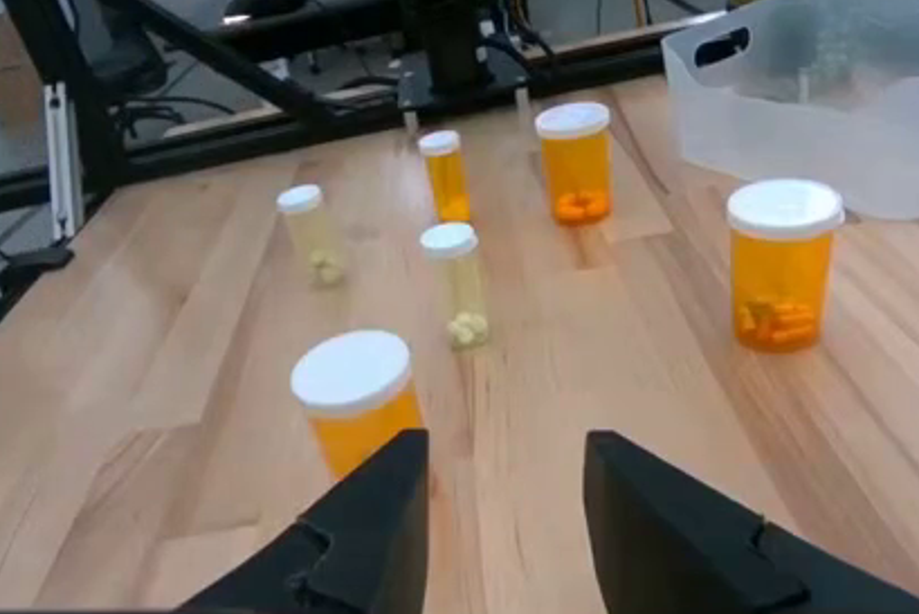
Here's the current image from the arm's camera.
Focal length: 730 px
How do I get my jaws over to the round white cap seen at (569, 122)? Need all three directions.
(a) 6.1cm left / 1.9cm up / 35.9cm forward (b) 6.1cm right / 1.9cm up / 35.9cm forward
b

